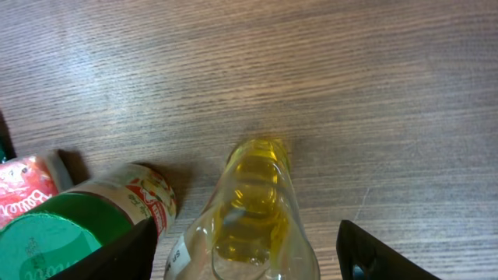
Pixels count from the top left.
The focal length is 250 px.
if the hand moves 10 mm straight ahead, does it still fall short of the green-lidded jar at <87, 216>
yes
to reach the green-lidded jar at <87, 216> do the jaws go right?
no
